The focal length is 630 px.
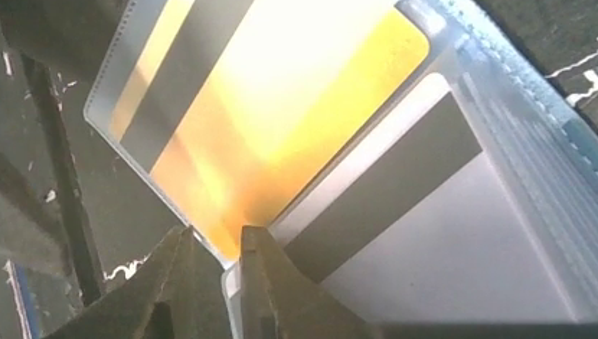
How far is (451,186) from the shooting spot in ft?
0.39

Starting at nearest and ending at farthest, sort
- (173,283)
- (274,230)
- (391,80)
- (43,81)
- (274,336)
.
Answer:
1. (274,336)
2. (173,283)
3. (391,80)
4. (274,230)
5. (43,81)

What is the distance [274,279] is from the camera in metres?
0.10

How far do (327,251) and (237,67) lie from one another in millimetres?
48

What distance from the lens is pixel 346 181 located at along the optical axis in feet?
0.45

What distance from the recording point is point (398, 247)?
0.428ft

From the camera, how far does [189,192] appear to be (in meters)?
0.17

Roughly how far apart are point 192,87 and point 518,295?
9.1 centimetres

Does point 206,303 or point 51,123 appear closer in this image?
point 206,303

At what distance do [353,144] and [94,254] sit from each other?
0.16 metres

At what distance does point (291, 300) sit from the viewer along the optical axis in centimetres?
9.5

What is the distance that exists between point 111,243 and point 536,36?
0.582 feet

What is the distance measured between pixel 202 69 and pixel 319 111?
0.117ft

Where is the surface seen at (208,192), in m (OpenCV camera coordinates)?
(-0.025, 0.006, 0.169)

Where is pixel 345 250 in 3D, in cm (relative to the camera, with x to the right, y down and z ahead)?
(1.0, 1.8, 14.0)

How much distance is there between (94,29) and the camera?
6.43 inches

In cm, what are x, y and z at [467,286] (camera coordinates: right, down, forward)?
(3.1, 2.2, 12.1)

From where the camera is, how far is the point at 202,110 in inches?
6.31

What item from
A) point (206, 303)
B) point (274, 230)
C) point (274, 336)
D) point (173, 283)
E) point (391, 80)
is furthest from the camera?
point (206, 303)

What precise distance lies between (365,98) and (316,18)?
0.067ft

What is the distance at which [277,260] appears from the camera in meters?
0.12

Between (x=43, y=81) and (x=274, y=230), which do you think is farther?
(x=43, y=81)

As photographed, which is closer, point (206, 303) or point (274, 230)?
point (274, 230)
